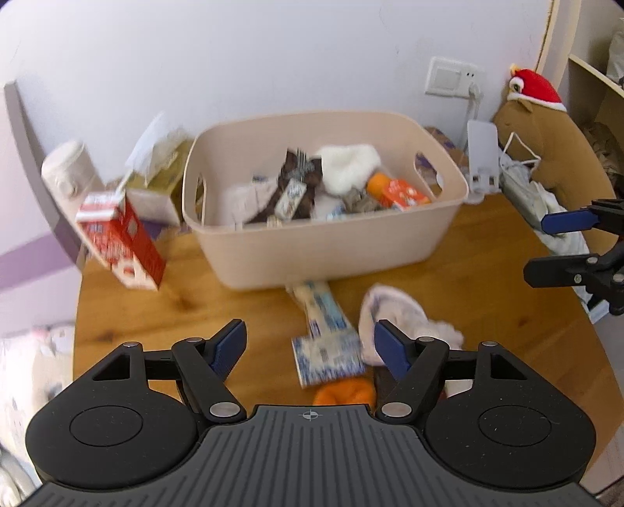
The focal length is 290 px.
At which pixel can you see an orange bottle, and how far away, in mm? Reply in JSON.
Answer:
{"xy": [398, 193], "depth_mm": 358}

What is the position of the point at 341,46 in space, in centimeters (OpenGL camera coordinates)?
(4.3, 37.1, -42.4)

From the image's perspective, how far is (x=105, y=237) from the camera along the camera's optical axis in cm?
24.0

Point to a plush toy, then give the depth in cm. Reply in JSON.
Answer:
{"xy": [546, 137], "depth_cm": 48.6}

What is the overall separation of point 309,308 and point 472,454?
0.250 meters

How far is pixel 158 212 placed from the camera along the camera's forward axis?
1.217 ft

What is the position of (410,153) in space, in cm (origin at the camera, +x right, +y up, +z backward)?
(13.9, 14.6, -39.6)

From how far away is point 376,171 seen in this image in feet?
1.330

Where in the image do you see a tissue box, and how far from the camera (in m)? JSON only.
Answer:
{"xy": [156, 183], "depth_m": 0.347}

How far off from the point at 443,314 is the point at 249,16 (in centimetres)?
52.2

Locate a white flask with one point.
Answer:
[64,176]

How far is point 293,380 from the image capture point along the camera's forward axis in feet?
0.887

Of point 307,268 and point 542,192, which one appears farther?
point 542,192

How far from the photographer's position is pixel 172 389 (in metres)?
0.231

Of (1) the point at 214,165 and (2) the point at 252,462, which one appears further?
(1) the point at 214,165

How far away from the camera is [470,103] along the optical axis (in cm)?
59.9

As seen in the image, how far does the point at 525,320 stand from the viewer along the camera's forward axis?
12.54 inches

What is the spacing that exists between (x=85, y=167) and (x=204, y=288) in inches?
8.16

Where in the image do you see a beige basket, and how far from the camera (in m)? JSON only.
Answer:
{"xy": [324, 250], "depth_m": 0.279}

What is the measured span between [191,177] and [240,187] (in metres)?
0.132

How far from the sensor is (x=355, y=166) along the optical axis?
396 millimetres

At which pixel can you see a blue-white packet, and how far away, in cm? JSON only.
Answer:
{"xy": [324, 335], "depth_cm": 26.1}

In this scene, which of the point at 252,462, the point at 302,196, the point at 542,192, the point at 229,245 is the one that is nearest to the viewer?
the point at 252,462
